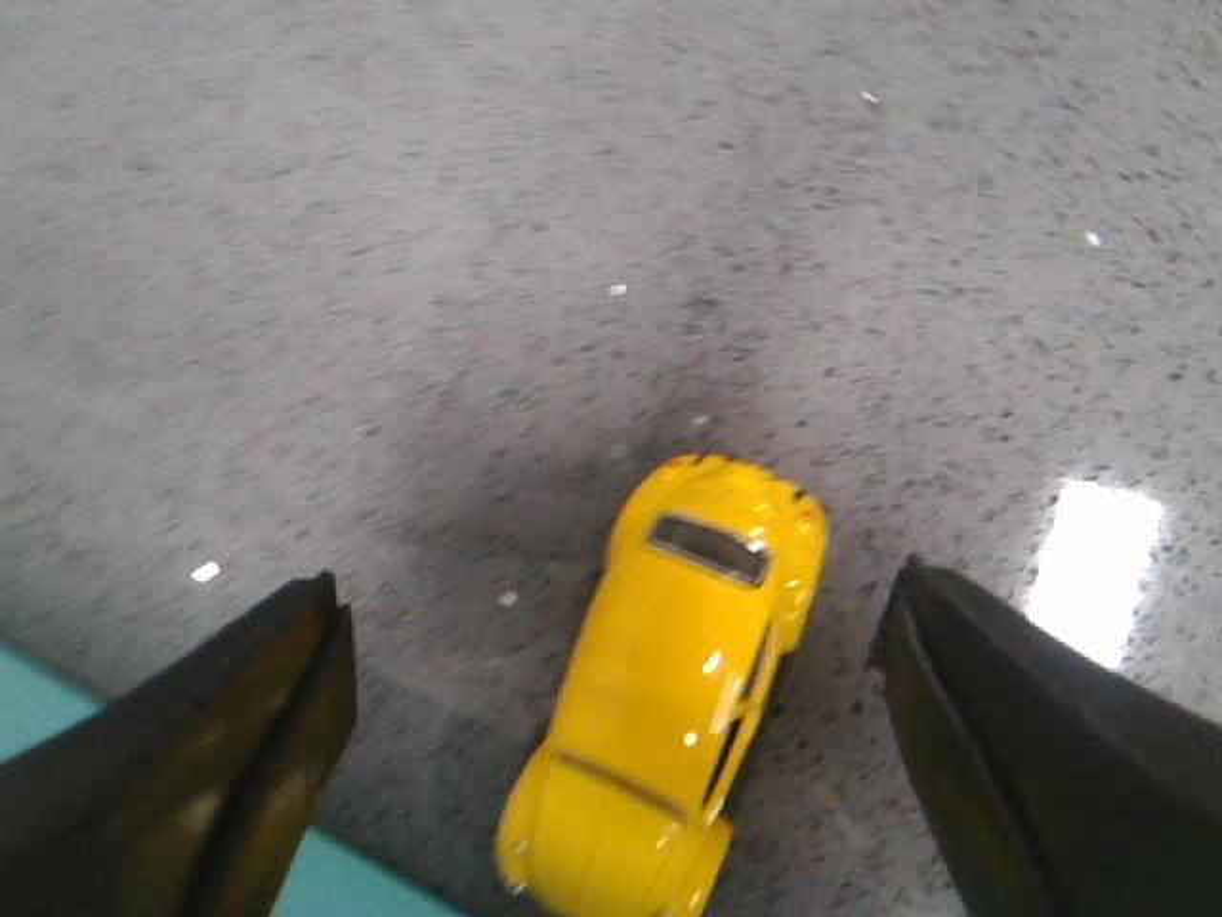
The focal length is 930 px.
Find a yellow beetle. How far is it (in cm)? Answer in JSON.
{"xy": [617, 830], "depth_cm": 19.2}
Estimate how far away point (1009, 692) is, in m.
0.086
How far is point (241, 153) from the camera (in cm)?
28.0
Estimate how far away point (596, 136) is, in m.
0.254
